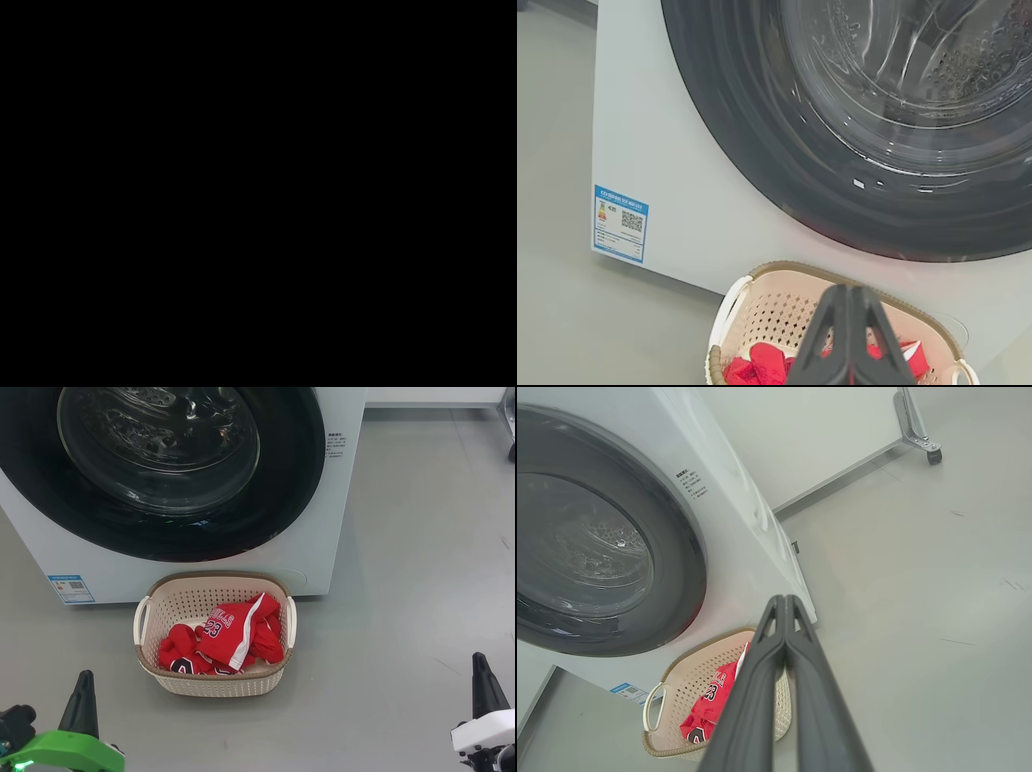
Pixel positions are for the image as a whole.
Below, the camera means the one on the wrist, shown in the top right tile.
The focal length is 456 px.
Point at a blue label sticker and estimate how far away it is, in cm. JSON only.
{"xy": [620, 225], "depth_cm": 55.8}
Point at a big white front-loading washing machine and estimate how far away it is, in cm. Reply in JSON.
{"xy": [666, 174], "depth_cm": 50.1}
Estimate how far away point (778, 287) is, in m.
0.55
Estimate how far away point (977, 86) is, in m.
0.45
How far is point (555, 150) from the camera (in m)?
0.72
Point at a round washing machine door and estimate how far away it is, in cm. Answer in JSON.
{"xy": [732, 97], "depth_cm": 41.6}
